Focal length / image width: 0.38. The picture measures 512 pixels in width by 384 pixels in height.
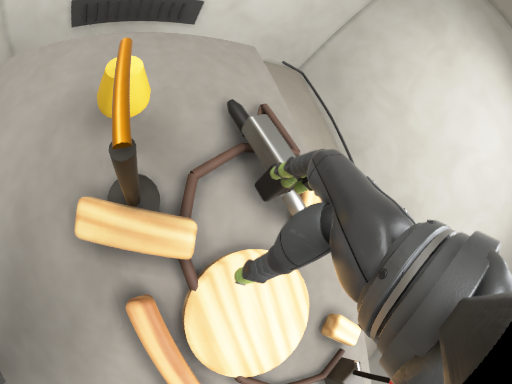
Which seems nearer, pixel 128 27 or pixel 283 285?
pixel 283 285

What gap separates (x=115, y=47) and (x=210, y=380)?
84.7 cm

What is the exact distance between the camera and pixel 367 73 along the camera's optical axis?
163.4 centimetres

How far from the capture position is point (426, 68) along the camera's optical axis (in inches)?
43.05

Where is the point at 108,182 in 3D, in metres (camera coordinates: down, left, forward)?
(-0.017, 0.266, 0.284)

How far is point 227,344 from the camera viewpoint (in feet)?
0.90

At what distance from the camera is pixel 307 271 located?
446 millimetres

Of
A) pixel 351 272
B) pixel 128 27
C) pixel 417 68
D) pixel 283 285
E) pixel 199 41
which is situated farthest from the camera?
pixel 417 68

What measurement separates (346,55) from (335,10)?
0.58 m

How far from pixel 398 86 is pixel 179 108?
2.09 meters

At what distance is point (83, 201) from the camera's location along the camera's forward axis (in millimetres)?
206

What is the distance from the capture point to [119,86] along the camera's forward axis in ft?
0.49

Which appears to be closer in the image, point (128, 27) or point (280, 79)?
point (128, 27)

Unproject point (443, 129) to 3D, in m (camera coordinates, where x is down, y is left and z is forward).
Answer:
(-0.577, -1.732, 1.154)

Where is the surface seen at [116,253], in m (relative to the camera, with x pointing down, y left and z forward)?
(0.103, 0.234, 0.260)

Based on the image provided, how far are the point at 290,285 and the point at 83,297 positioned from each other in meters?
0.40

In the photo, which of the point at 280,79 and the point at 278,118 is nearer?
the point at 278,118

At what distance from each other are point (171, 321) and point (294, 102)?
2.23 m

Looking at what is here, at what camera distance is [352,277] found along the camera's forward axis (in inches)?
2.67

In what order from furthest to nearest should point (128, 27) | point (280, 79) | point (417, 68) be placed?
1. point (280, 79)
2. point (417, 68)
3. point (128, 27)

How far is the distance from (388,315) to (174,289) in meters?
0.33

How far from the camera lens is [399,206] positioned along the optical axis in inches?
2.82

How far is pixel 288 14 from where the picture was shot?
4.584 feet
